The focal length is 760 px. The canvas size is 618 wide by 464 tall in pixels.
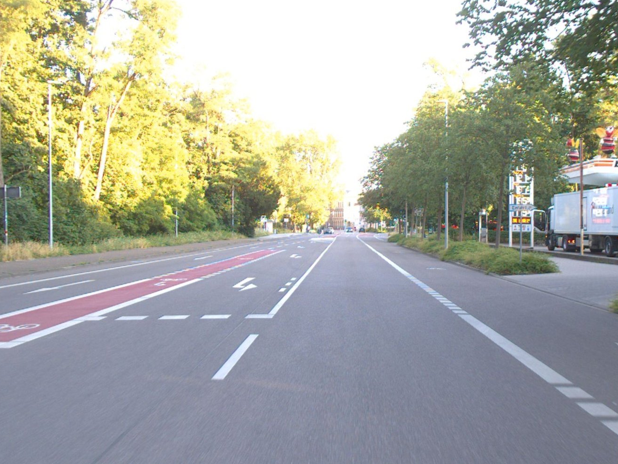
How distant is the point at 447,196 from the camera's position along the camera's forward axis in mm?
43865

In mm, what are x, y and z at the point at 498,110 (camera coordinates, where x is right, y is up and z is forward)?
(7319, 4449, 28726)

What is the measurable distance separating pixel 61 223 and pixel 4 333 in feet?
111

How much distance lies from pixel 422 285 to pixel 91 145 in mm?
38202

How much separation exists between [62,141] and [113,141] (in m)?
13.2

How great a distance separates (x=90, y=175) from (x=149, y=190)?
22.5 feet

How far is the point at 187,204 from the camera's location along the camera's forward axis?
7230 centimetres

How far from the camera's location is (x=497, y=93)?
2940 cm

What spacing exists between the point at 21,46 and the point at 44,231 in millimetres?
9190

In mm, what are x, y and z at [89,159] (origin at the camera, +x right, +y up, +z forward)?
(-13963, 4412, 49596)

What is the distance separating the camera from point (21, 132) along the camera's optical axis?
43.3 m

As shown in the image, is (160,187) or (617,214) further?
(160,187)

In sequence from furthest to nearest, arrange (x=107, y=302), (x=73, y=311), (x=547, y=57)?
(x=107, y=302), (x=73, y=311), (x=547, y=57)

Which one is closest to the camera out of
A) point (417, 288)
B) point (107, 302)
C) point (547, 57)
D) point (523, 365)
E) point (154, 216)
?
point (523, 365)

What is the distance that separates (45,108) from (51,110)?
35cm

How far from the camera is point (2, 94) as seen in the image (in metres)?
38.8

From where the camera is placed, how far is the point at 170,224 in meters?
64.9

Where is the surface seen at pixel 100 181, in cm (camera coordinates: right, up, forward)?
(-1439, 334, 5374)

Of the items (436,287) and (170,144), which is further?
(170,144)

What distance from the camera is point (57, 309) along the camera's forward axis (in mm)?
14978

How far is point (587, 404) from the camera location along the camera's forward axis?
6580 millimetres

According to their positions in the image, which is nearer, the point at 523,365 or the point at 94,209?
the point at 523,365

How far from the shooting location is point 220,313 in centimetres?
1354
